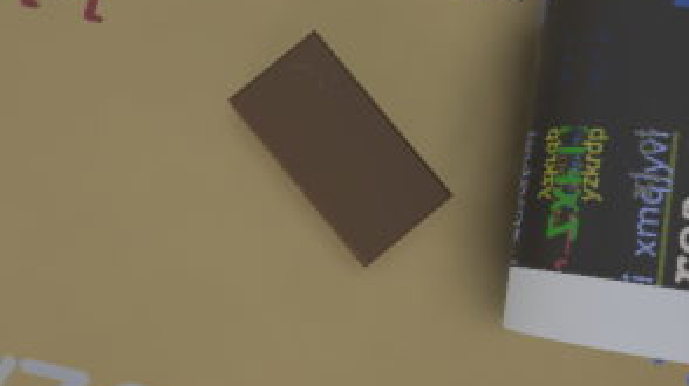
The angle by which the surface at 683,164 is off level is 12°.
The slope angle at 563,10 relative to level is 71°.
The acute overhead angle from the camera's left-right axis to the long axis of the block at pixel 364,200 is 51°.
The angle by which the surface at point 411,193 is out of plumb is 90°.
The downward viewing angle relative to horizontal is 86°.
